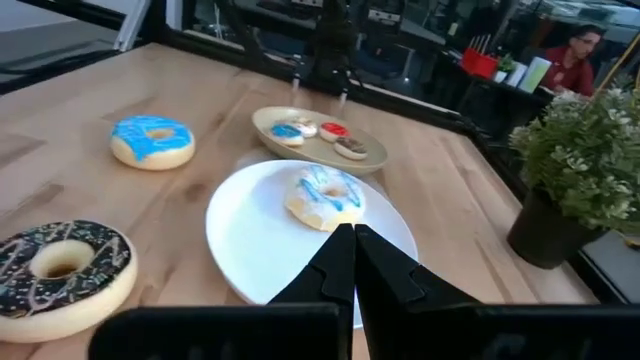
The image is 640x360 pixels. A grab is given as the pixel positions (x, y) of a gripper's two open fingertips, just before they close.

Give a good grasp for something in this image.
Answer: [[105, 147], [197, 151]]

